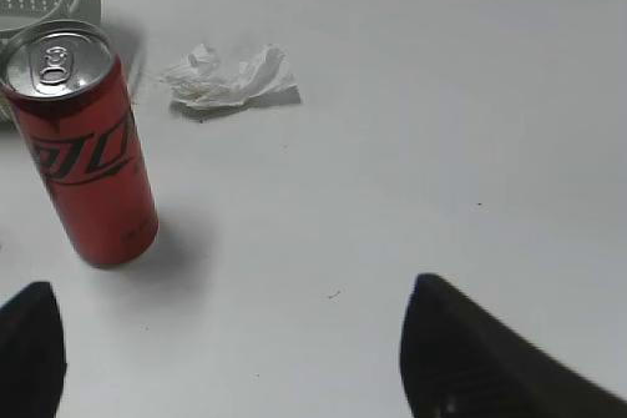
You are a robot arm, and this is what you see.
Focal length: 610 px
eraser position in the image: No eraser in view
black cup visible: Nope
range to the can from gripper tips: 0.21 metres
